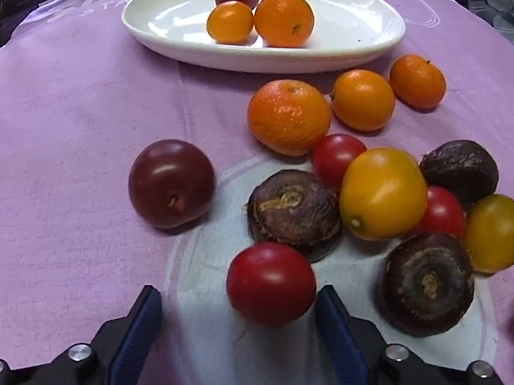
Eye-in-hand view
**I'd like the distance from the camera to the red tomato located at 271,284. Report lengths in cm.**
10.2 centimeters

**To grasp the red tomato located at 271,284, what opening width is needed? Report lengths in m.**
0.032 meters

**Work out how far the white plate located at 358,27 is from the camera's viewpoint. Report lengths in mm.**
245 millimeters

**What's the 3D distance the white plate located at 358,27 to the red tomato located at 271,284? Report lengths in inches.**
10.7 inches

